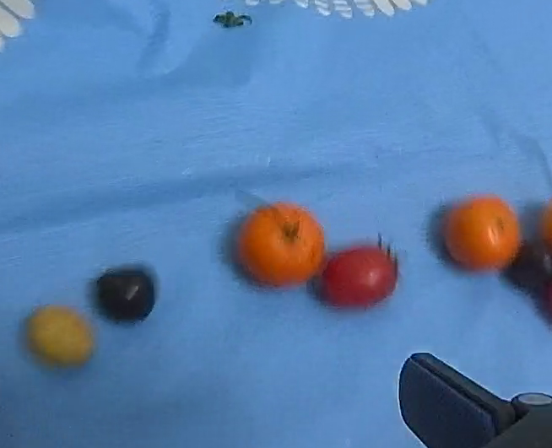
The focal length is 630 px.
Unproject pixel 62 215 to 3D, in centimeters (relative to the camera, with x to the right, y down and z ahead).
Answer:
(-9.9, -0.4, 28.2)

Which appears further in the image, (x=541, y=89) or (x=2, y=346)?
(x=541, y=89)

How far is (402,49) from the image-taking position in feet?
1.189

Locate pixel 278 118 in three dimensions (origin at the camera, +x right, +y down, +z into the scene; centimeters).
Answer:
(0.2, -5.5, 32.4)

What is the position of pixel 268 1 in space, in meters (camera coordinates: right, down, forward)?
(-0.002, -0.134, 0.363)

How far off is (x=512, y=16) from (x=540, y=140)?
105 millimetres

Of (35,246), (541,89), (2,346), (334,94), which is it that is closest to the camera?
(2,346)

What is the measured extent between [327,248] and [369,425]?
8.5cm

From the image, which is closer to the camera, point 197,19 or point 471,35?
point 197,19

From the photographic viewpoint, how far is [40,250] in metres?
0.274

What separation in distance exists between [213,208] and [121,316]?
0.228ft

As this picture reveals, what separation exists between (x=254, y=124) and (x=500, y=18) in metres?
0.200

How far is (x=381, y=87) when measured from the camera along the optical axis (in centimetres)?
34.6

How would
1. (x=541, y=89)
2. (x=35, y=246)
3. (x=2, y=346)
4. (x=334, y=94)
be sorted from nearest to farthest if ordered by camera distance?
(x=2, y=346)
(x=35, y=246)
(x=334, y=94)
(x=541, y=89)

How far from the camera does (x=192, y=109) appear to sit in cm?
31.8

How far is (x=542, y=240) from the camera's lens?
305 mm

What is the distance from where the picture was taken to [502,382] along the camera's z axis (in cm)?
27.7

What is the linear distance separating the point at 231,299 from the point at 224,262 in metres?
0.018

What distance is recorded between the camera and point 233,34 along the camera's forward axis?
346 mm

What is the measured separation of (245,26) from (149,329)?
18.5 cm

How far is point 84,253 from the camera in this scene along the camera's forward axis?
0.276 meters

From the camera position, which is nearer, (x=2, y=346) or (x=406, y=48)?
(x=2, y=346)

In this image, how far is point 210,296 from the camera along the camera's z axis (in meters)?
0.277
